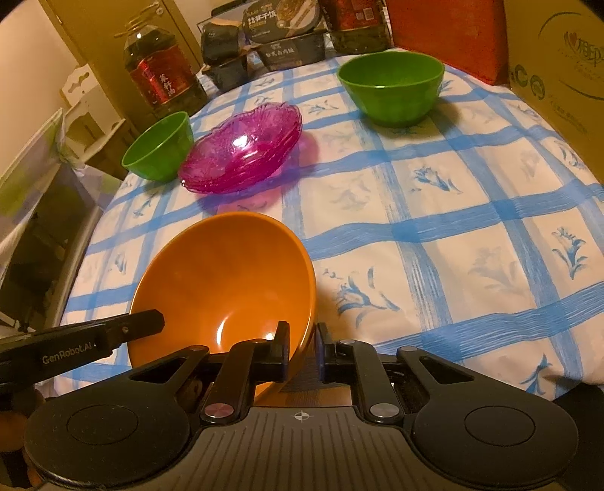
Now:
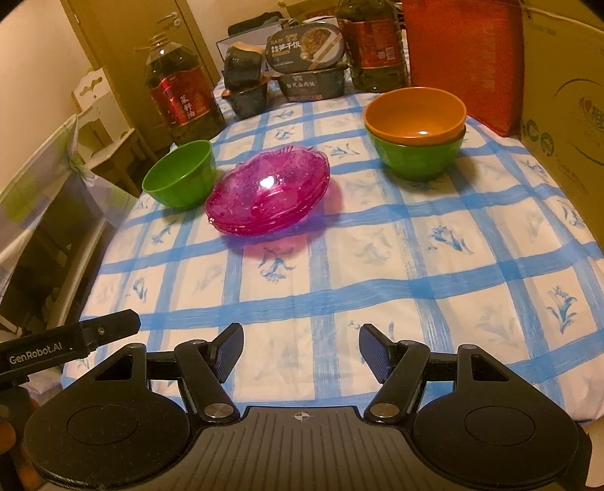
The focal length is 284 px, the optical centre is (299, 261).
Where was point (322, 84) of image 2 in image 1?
[301, 49]
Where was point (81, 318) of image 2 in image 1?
[69, 299]
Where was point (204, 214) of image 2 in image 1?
[180, 180]
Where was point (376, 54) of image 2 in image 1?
[354, 16]
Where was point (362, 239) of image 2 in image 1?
[339, 186]
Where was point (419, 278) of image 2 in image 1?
[401, 221]
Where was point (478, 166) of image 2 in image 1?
[465, 111]
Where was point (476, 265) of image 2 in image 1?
[466, 205]
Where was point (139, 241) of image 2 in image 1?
[121, 217]
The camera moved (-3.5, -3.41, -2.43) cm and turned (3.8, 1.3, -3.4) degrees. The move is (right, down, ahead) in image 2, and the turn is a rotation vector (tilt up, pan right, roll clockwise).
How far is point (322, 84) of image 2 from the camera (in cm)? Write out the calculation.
In image 1: (301, 49)
Lens distortion: too large to triangulate
Depth by eye: about 60.0 cm
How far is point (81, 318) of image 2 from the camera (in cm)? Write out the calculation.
In image 1: (69, 299)
Lens distortion: too large to triangulate
Depth by eye: about 39.5 cm
